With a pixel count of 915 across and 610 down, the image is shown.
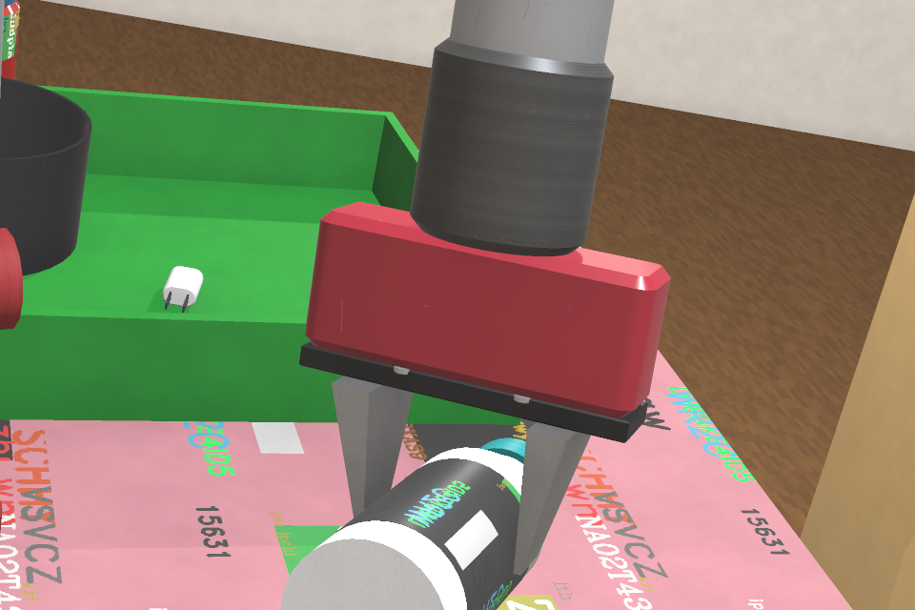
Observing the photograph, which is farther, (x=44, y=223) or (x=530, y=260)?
(x=44, y=223)

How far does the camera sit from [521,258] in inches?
17.14

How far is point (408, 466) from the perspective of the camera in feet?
3.625

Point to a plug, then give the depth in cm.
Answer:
(182,287), 123.2 cm

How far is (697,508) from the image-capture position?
1.127 metres

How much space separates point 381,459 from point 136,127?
995 millimetres

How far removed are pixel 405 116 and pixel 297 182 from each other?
298.7cm

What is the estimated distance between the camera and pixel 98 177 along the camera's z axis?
4.651 ft

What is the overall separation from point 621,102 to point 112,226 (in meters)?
3.677

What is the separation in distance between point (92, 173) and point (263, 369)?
1.306 ft

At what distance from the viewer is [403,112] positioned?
14.652ft

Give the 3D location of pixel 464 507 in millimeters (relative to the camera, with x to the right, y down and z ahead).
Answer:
(2, 53, 443)

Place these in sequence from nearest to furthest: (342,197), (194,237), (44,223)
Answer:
1. (44,223)
2. (194,237)
3. (342,197)

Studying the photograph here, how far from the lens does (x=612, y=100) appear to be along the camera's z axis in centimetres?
489.9

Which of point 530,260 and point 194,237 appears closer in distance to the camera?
point 530,260

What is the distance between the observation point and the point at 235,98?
14.182 ft

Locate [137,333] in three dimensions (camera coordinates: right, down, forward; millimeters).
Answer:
(-201, 18, 1062)

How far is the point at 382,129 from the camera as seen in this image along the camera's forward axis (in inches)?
58.27
